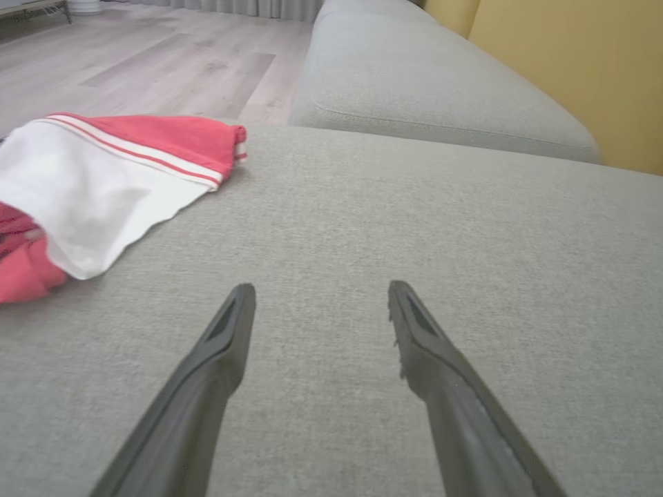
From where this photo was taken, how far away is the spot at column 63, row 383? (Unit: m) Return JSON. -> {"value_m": 0.143}
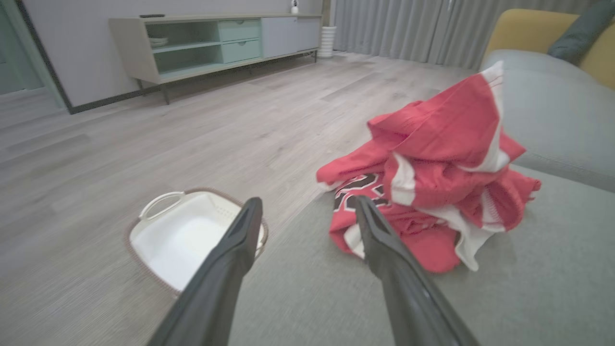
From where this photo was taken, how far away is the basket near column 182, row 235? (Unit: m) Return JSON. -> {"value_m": 0.598}
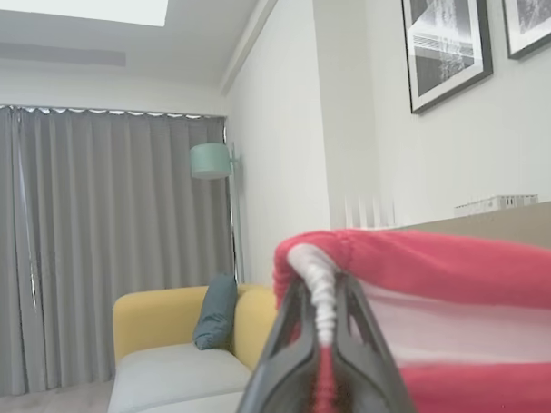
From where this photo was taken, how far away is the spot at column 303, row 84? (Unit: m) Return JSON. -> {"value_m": 2.262}
